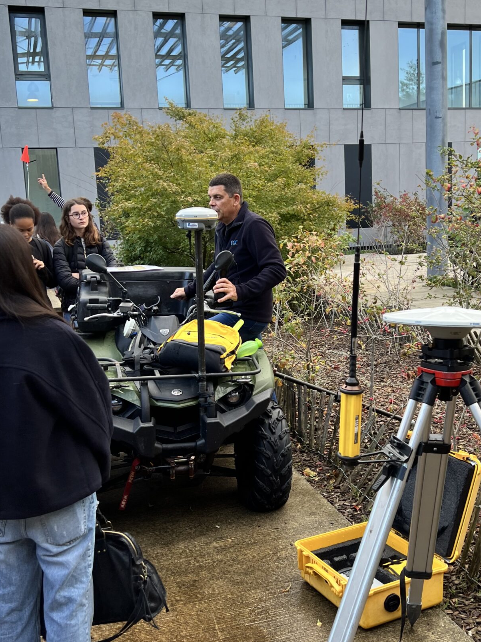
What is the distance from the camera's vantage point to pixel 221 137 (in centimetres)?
1047

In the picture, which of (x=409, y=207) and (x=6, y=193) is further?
(x=6, y=193)

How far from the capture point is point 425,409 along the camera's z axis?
2066 millimetres

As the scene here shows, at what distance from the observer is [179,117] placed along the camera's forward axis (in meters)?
12.2

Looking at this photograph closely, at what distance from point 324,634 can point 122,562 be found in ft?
3.32

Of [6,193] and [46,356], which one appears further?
[6,193]

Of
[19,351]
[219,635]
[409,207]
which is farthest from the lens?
[409,207]

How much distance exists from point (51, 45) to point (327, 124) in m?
8.00

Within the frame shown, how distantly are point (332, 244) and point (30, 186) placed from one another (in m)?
12.8

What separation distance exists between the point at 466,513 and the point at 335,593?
2.52 feet

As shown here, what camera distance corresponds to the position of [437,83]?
11857mm

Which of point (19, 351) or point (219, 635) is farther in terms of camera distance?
point (219, 635)

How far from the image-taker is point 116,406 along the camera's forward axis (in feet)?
12.3

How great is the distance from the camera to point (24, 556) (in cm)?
245

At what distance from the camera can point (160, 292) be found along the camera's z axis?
5080 mm

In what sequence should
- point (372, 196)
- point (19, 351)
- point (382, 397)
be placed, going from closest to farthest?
point (19, 351), point (382, 397), point (372, 196)

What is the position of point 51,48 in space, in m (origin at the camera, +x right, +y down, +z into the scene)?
(-4.94, -7.19, 18.34)

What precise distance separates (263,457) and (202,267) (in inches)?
50.3

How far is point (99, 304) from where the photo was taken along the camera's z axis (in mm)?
4619

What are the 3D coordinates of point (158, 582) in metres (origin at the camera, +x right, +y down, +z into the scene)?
(-0.32, 1.03, 2.67)

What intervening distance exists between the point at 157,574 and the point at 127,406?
1.01 meters

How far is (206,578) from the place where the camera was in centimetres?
350

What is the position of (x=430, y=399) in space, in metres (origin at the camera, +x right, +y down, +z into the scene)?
(0.59, 0.24, 2.07)
